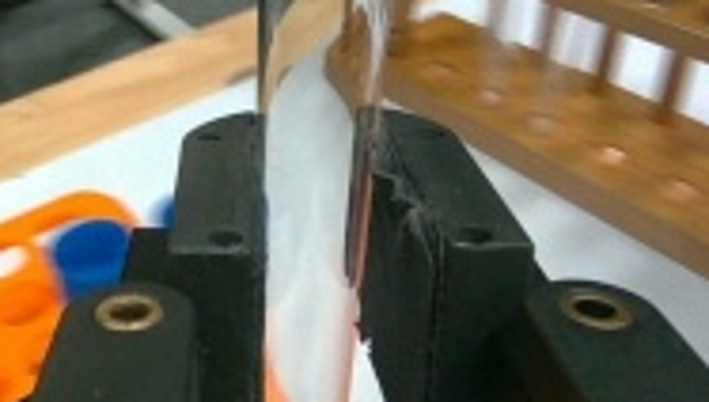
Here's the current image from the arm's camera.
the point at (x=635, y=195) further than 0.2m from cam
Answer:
yep
